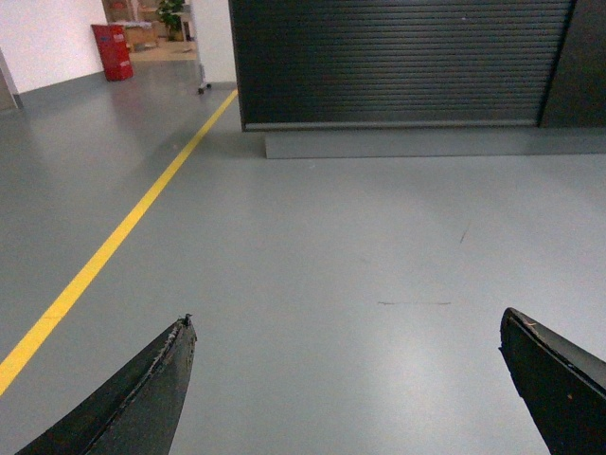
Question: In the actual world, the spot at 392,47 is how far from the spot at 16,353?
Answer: approx. 1.57 m

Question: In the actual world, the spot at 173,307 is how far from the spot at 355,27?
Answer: approx. 1.24 m

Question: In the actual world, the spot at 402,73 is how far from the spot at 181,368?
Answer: approx. 1.69 m

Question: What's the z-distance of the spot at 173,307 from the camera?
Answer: approx. 0.98 m

